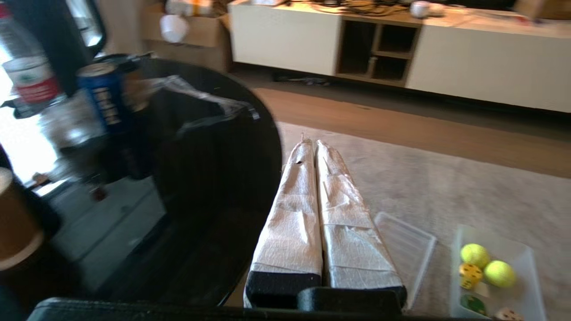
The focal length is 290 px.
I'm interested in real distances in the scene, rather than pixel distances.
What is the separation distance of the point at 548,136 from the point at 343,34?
1.075 meters

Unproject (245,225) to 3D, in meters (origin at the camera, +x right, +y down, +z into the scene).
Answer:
(-0.053, 0.080, 0.381)

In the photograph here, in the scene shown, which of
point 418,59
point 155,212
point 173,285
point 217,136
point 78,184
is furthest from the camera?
point 418,59

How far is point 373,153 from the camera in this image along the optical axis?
1.208 meters

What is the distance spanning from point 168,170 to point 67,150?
0.631ft

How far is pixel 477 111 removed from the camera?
1497 mm

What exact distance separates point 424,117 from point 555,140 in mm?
568

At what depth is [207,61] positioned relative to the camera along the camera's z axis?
179.7 centimetres

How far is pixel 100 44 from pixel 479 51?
4.617ft

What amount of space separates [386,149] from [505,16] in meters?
0.856

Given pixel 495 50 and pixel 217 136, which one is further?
pixel 495 50

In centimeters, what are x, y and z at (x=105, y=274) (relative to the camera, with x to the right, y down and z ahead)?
(-20.3, 12.4, 32.4)

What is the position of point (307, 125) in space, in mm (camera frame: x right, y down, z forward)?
(102, -185, 1365)

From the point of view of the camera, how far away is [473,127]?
138.4 centimetres

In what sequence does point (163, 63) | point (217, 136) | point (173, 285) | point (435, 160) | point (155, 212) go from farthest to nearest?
point (435, 160) > point (163, 63) > point (217, 136) > point (155, 212) > point (173, 285)

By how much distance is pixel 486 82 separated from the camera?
4.285ft

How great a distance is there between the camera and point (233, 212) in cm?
39.8

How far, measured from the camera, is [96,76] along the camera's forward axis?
0.460 m

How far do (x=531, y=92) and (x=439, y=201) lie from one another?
766mm

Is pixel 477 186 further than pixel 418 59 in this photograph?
No

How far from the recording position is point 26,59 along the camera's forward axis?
1.534 ft

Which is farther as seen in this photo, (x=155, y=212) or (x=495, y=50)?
(x=495, y=50)

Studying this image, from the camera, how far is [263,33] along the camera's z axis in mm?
1512
